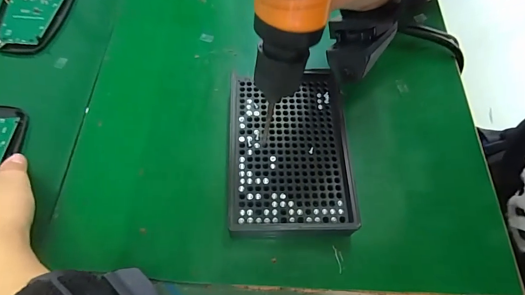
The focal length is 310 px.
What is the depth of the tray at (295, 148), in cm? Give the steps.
Endpoints: (308, 71), (307, 234)
Actual span: about 13.3 cm
Apparent span = sqrt((308 - 307)^2 + (234 - 71)^2) = 163 px
Depth = focal length * actual span / apparent span = 310 * 13.3 / 163 = 25.3 cm
